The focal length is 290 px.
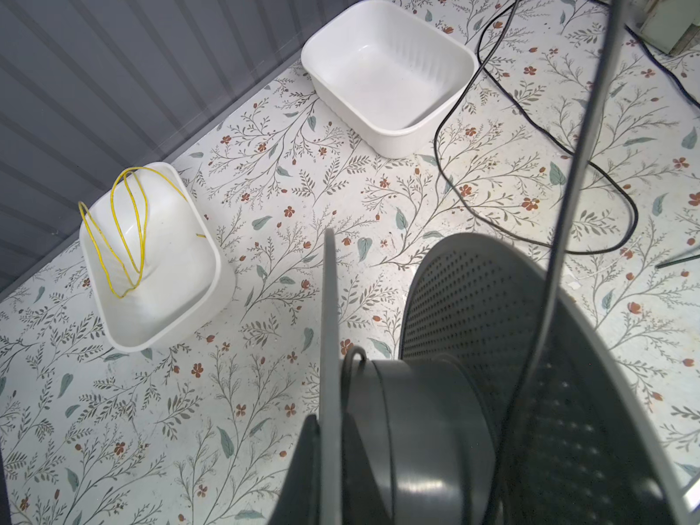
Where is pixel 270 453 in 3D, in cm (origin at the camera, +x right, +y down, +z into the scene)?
(-9.1, 20.0, 32.4)

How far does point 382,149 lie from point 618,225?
0.284 metres

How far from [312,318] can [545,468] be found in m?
0.302

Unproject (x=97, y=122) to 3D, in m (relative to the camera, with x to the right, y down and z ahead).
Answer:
(-0.397, -0.206, 0.431)

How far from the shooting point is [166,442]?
342mm

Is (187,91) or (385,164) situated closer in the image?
(385,164)

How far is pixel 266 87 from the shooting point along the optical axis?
52.7 centimetres

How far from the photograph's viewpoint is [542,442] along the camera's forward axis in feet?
0.291

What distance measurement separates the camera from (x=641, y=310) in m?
0.326

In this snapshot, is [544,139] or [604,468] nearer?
[604,468]

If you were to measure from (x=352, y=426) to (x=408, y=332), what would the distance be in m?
0.118

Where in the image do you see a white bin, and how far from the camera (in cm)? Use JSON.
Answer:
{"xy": [220, 272], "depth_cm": 33.8}

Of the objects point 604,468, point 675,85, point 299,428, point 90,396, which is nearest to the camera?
point 604,468

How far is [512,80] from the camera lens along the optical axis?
1.474 feet

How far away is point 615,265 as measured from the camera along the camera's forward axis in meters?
0.343

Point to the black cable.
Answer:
(579,154)

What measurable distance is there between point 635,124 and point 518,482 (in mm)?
480

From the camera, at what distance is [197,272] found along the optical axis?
41.3 centimetres

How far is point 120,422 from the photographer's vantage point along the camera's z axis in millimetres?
357
